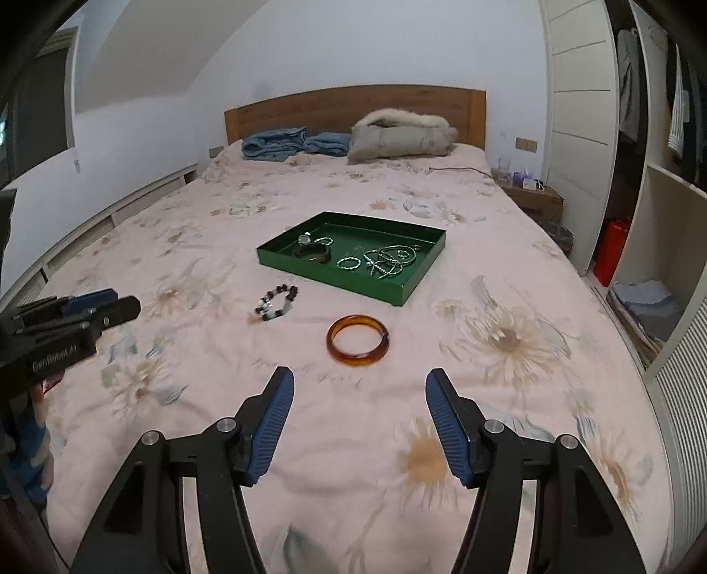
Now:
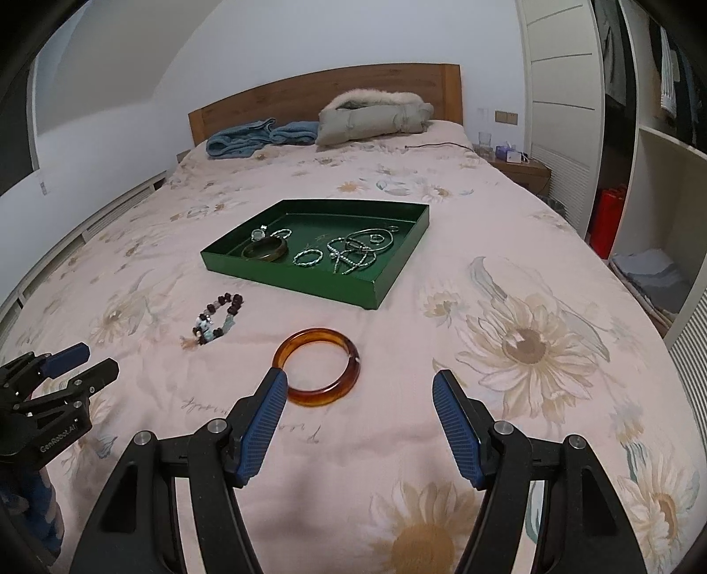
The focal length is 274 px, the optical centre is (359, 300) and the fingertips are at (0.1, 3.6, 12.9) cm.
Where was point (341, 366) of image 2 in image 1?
[376, 341]
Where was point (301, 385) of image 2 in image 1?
[347, 352]
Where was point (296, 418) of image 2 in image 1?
[344, 372]
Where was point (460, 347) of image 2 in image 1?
[459, 336]
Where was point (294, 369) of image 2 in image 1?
[342, 341]
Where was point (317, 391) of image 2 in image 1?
[359, 355]
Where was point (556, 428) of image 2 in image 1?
[521, 395]
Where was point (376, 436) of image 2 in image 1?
[400, 386]
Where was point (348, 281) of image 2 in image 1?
[381, 285]
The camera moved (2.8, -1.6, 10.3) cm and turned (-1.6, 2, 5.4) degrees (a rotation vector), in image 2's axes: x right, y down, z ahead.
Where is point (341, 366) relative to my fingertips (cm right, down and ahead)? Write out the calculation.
In image 1: (376, 341)
Lens distortion: small
Corrected for the turn = (376, 341) rotated by (1.6, -2, -5.4) degrees = (370, 332)
Parallax in y = 332 - 366 = -34 px
Pixels from centre = 332 - 300 = 32 px
Depth = (focal length * move down - pixels from centre * move ahead) / parallax = (274 * (-1.6) - 32 * 10.3) / (-34) = (-438.4 - 329.6) / (-34) = -768 / (-34) = 22.6 cm
Right of the camera = (x - centre x) * depth / focal length = (341 - 359) * 22.6 / 274 = -1.5 cm
Down from the camera = (y - centre y) * depth / focal length = (366 - 300) * 22.6 / 274 = 5.4 cm
Offset = (right, down, depth) - fingertips = (-1.5, 5.4, 22.6) - (0.1, 3.6, 12.9) = (-1.6, 1.8, 9.7) cm
Is that point where the fingertips would close? no
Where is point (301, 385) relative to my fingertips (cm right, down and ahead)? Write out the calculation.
In image 1: (347, 352)
Lens distortion: too large to triangulate
Depth: about 21.2 cm
Right of the camera: about -4.7 cm
Down from the camera: about 6.9 cm
Offset = (right, down, depth) - fingertips = (-4.7, 6.9, 21.2) - (0.1, 3.6, 12.9) = (-4.8, 3.3, 8.3) cm
Is that point where the fingertips would close? no
